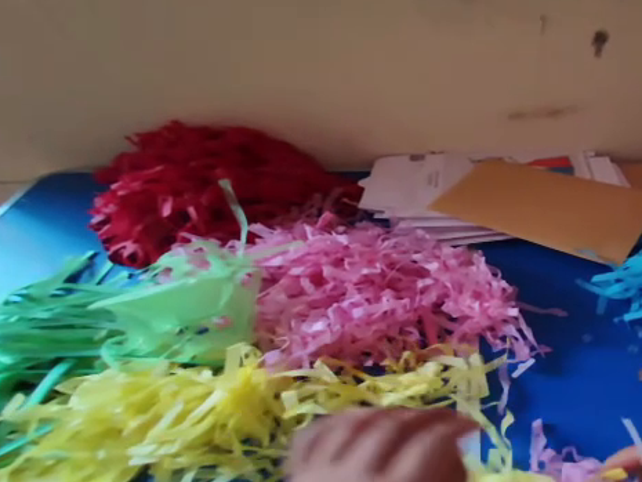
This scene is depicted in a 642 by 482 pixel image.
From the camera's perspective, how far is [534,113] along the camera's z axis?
1.784 ft

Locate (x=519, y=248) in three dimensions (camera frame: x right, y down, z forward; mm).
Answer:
(224, 8, 491)

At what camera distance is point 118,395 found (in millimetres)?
431

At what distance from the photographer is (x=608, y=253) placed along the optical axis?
414mm

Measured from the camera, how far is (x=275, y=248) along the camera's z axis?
510 millimetres

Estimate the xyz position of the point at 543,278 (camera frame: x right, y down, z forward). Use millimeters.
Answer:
(239, 54, 455)

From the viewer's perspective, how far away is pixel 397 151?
685 millimetres

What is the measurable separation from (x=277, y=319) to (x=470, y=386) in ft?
0.671

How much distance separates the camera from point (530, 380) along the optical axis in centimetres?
37.5

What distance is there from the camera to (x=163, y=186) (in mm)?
595

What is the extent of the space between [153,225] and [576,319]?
0.468 m

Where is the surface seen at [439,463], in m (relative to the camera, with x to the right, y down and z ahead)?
(0.052, 0.146, 0.204)

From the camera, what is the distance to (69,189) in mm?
803

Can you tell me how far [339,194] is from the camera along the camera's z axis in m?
0.643
